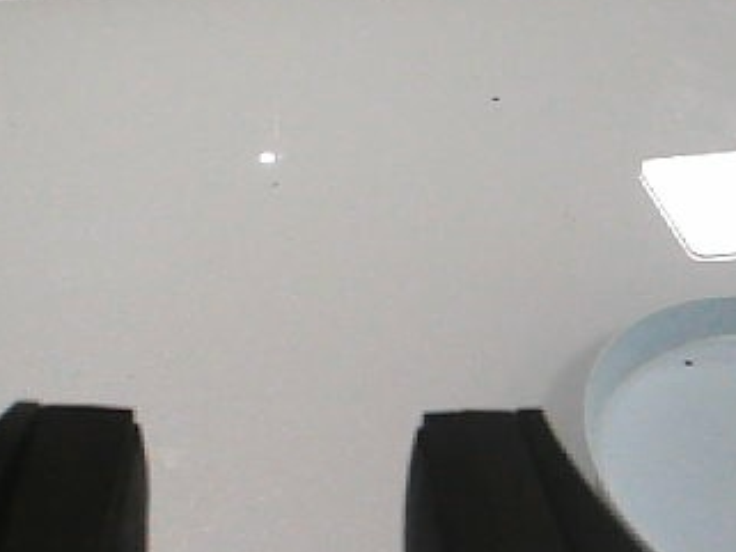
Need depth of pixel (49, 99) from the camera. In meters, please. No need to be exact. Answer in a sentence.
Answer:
From where the picture was taken, pixel (49, 99) is about 0.70 metres away.
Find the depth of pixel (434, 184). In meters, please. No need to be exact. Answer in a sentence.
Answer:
The camera is separated from pixel (434, 184) by 0.65 metres.
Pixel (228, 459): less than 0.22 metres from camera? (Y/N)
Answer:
N
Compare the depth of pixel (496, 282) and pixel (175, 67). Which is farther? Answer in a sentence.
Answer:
Looking at pixel (496, 282) and pixel (175, 67), the one further back is pixel (175, 67).
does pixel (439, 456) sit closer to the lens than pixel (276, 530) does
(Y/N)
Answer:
Y
